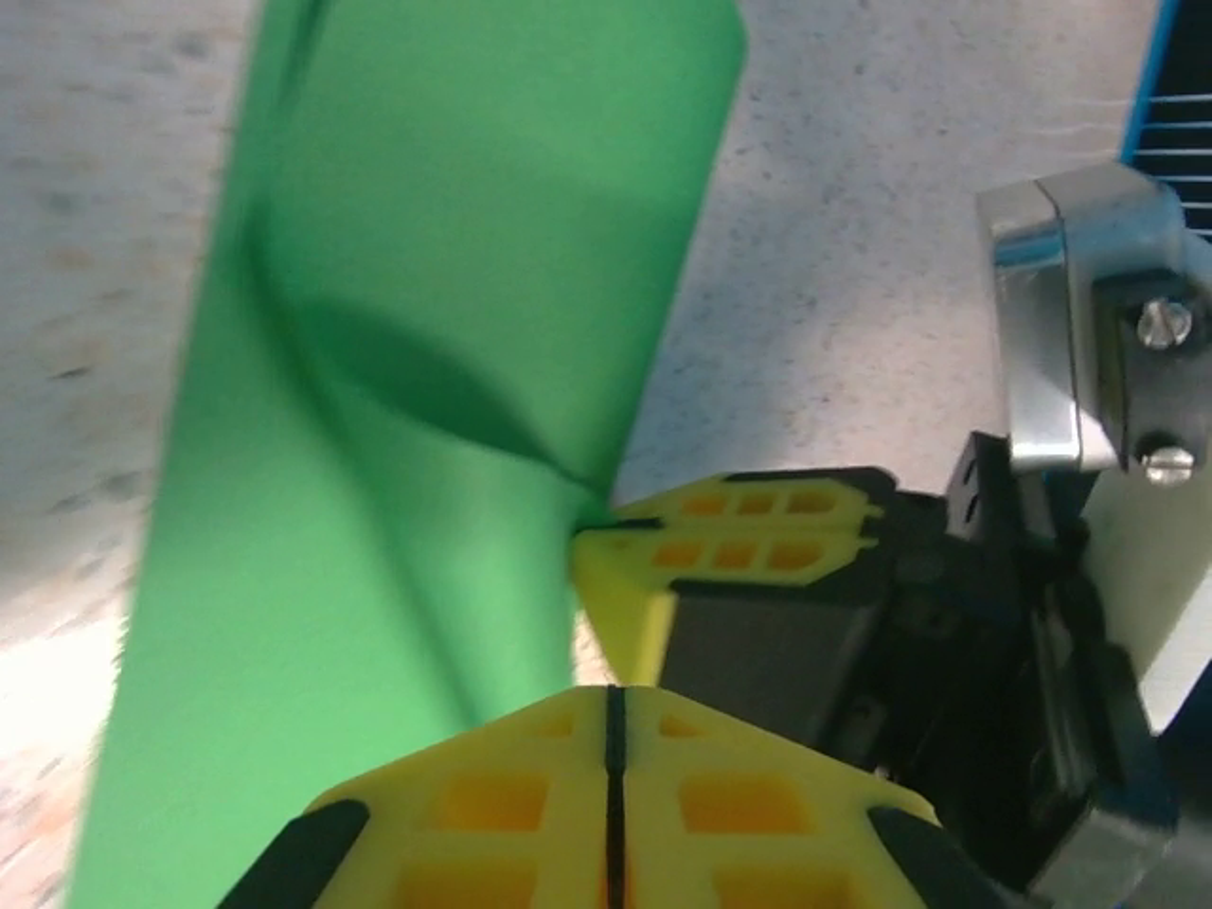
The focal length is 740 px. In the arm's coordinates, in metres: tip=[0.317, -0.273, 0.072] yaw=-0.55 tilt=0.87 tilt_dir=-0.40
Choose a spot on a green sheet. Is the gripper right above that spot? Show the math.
Green sheet: at (468, 178)
Where the gripper would land: (358, 568)
Error right in the picture: about 0.029 m
Error up in the picture: about 0.065 m
Picture right, in the arm's axes = (cos(yaw), sin(yaw)) = (cos(-0.55), sin(-0.55)) = (0.853, -0.523)
Picture up, in the arm's axes = (-sin(yaw), cos(yaw)) = (0.523, 0.853)
Move = error right * picture right + error up * picture up = 0.029 * (0.853, -0.523) + 0.065 * (0.523, 0.853) = (0.059, 0.040) m
Goal = tip + move = (0.317, -0.273) + (0.059, 0.040) = (0.376, -0.233) m
Length of the move = sqrt(0.059^2 + 0.040^2) = 0.071 m
Lined up (within 0.02 m)? 0.071 >= 0.02, so no
